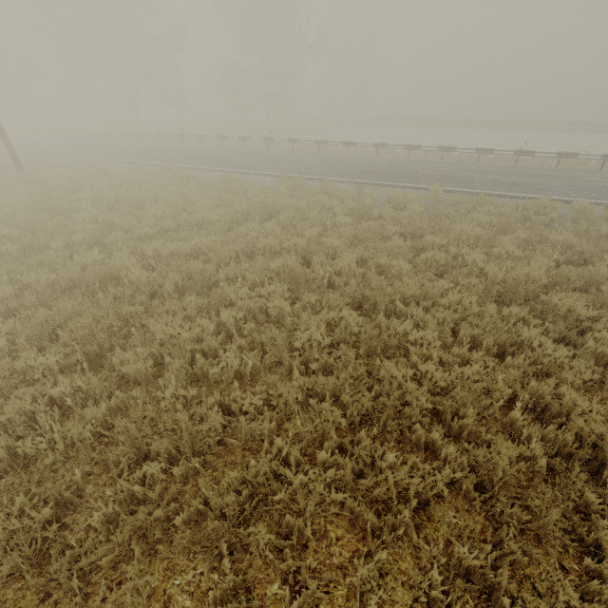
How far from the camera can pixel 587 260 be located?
7.41m

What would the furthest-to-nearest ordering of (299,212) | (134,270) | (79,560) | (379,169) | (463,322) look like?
(379,169), (299,212), (134,270), (463,322), (79,560)

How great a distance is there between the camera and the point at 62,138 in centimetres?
2870

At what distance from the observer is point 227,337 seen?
215 inches

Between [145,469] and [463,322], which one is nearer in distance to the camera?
[145,469]

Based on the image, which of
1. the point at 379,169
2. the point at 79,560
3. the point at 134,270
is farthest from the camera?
the point at 379,169

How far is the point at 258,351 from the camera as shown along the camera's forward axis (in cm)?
507

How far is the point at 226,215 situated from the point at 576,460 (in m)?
9.12

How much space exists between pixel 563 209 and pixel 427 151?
38.5 feet

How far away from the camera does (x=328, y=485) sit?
3.38 metres

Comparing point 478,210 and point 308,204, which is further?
point 308,204

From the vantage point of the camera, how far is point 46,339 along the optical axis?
4.99 metres

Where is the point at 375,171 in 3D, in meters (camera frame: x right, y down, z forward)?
(3.63, -6.70, 15.37)

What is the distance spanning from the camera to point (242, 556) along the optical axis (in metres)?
2.87

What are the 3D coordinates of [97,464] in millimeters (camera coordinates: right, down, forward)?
(-2439, 1889, 3588)

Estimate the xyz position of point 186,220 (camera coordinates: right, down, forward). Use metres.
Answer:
(-3.96, -2.81, 10.27)

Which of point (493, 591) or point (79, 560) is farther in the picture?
point (79, 560)

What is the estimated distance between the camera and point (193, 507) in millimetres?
3045

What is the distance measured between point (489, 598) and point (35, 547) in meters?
4.06

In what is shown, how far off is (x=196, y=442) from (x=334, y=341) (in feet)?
8.63

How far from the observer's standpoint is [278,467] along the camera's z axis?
11.3 feet
